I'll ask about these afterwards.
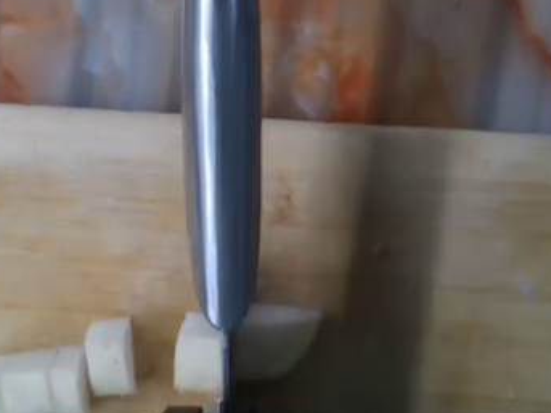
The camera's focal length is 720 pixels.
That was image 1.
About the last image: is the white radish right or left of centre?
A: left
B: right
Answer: A
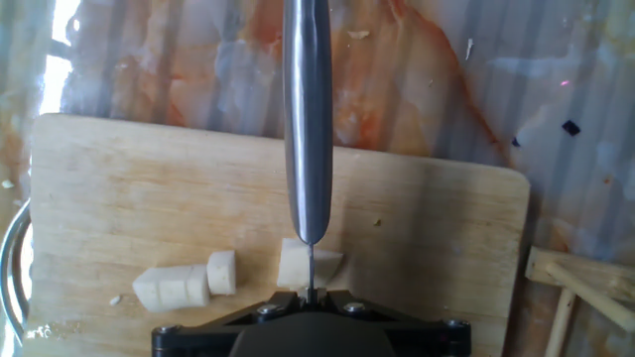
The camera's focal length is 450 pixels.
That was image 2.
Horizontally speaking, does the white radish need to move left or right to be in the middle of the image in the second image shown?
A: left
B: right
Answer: B
